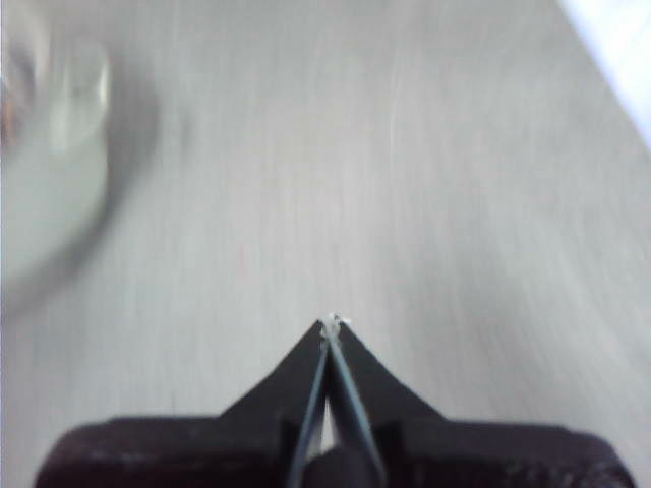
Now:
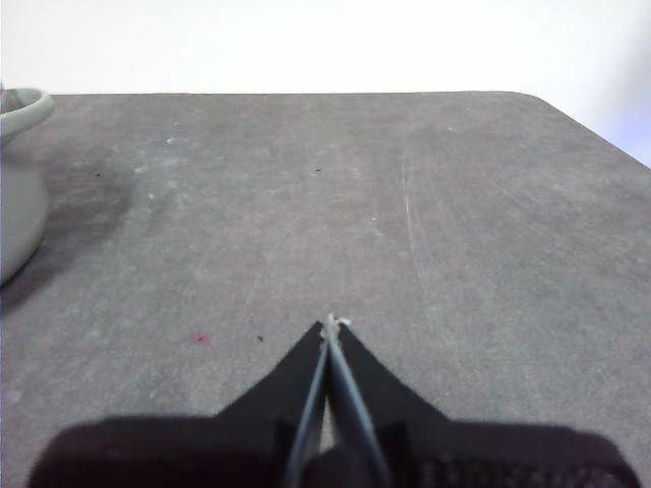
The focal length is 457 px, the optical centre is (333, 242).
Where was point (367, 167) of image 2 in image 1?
[363, 79]
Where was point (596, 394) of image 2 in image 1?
[494, 306]
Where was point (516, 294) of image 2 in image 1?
[462, 226]
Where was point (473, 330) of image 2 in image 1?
[426, 257]
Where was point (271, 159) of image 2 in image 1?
[276, 66]
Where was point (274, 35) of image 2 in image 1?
out of view
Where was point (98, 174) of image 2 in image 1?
[124, 86]
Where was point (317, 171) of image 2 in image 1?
[318, 84]
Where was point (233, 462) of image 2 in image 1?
on the gripper
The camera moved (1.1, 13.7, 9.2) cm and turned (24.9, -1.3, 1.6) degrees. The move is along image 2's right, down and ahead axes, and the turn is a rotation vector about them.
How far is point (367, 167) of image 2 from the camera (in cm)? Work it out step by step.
In image 1: (363, 79)
Lens distortion: small
With the camera's turn undone = (363, 79) rotated by (-24.9, 1.3, -1.6) degrees = (370, 283)
Shift in y = 283 - 167 = 116 px
Pixels from centre = 283 - 242 = 41 px
Depth = (focal length * move down - pixels from centre * move ahead) / shift = (457 * 13.7 - 41 * 9.2) / 116 = (6260.9 - 377.2) / 116 = 5883.7 / 116 = 50.7 cm
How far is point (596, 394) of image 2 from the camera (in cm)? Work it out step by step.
In image 1: (494, 306)
Lens distortion: small
With the camera's turn undone = (494, 306) rotated by (-24.9, 1.3, -1.6) degrees = (541, 533)
Shift in y = 533 - 394 = 139 px
Pixels from centre = 533 - 242 = 291 px
Depth = (focal length * move down - pixels from centre * move ahead) / shift = (457 * 13.7 - 291 * 9.2) / 139 = (6260.9 - 2677.2) / 139 = 3583.7 / 139 = 25.8 cm
